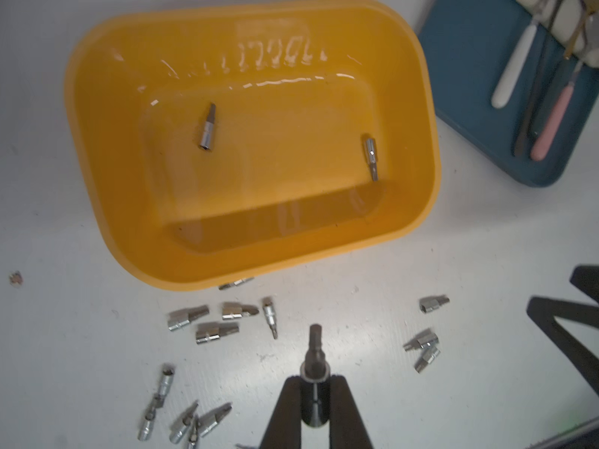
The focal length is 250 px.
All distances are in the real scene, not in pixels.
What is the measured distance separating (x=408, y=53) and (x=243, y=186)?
0.568 ft

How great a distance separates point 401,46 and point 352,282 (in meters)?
0.204

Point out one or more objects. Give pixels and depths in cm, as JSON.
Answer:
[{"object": "storage box", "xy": [105, 162], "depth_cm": 16.9}]

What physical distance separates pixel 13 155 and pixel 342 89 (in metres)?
0.286

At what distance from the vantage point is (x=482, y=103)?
0.977ft

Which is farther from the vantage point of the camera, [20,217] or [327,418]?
[20,217]

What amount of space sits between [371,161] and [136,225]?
8.51 inches

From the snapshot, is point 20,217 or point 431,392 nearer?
point 20,217

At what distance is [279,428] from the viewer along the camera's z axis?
64 mm

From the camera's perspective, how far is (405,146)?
23.5 cm

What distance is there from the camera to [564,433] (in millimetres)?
331

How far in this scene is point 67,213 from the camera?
20.3 centimetres

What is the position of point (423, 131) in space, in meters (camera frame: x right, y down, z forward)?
(0.102, -0.072, 0.213)

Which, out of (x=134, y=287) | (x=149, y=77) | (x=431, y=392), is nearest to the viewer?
(x=149, y=77)

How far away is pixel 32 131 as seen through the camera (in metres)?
0.196

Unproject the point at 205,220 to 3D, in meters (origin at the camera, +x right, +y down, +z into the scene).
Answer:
(-0.086, -0.003, 0.228)

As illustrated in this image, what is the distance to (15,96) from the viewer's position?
0.194 metres

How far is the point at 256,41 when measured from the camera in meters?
0.195
